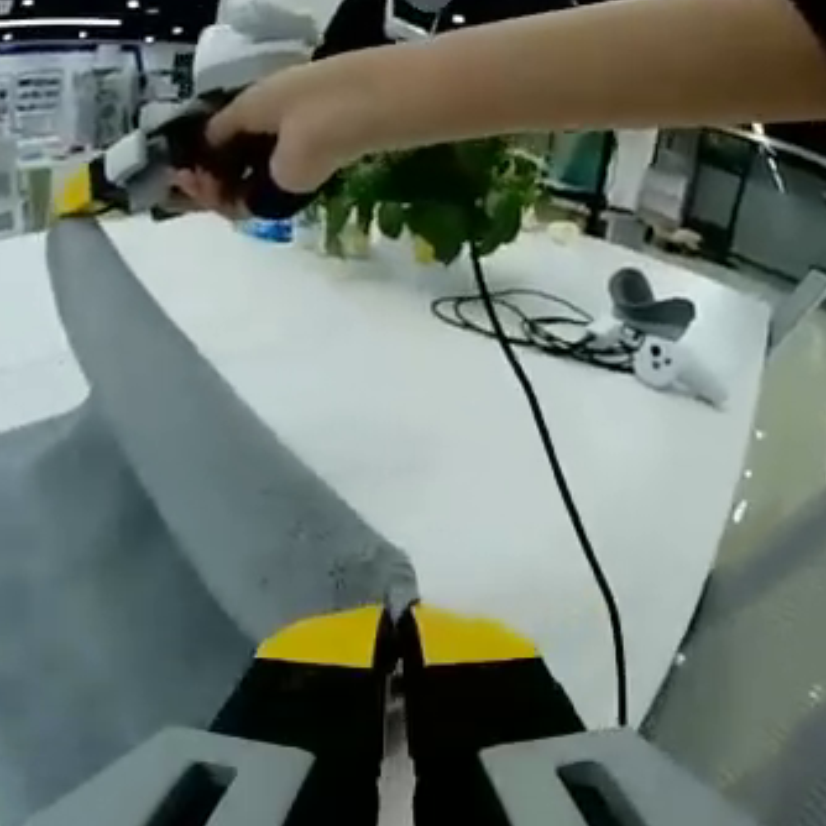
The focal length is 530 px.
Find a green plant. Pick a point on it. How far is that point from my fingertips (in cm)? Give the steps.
Where the fingertips would meet: pixel (410, 572), depth ≈ 12.4 cm
Green plant: pixel (448, 194), depth ≈ 72.7 cm
Forward = object depth - fingertip depth = 72.7 - 12.4 = 60.3 cm
Right of the fingertips ≈ 4.4 cm
Down from the fingertips ≈ -30.3 cm
Straight-line distance = √(forward² + right² + down²) = √(60.3² + 4.4² + (-30.3)²) = 67.6 cm
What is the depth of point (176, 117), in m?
0.242
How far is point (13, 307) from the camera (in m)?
0.531
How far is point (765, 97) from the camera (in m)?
0.156
